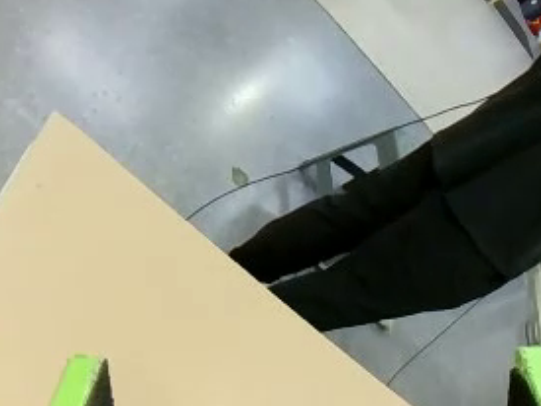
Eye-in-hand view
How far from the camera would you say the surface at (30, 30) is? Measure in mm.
1833 millimeters
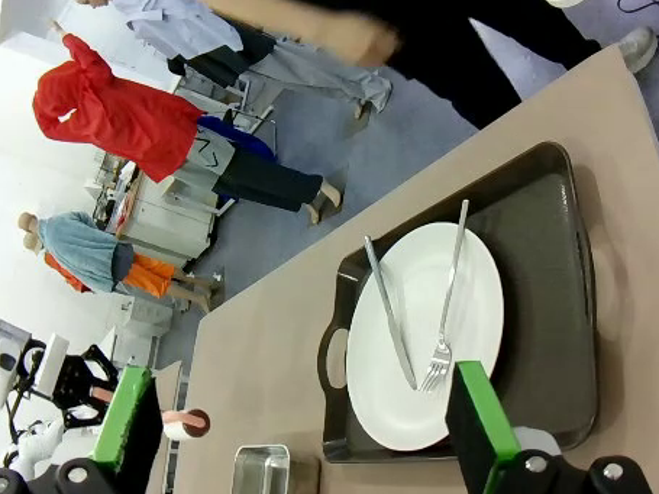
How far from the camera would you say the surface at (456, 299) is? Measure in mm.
538 millimeters
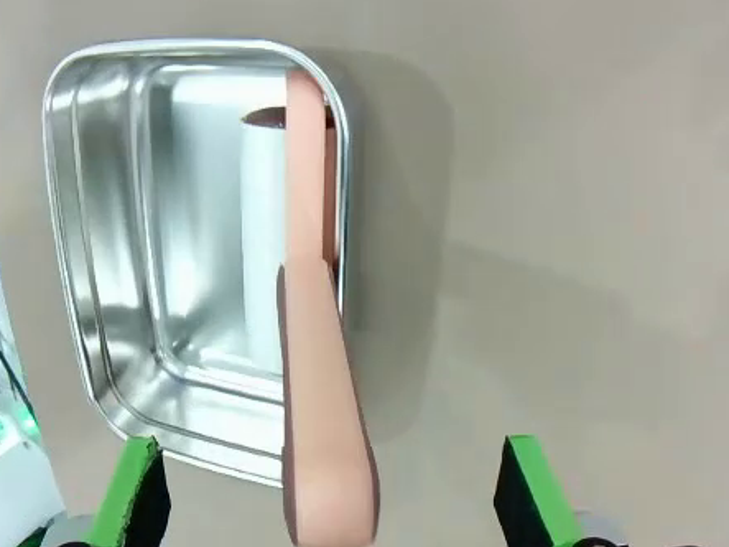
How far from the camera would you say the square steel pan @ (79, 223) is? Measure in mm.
239 millimeters
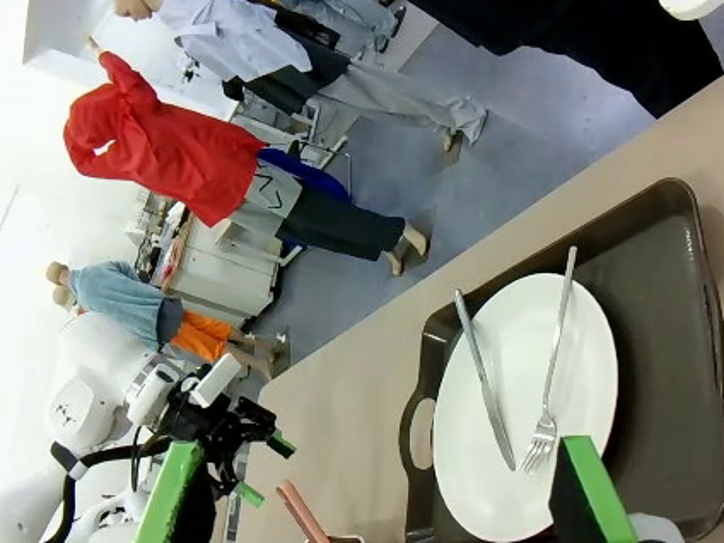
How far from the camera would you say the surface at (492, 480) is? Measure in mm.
561 millimeters
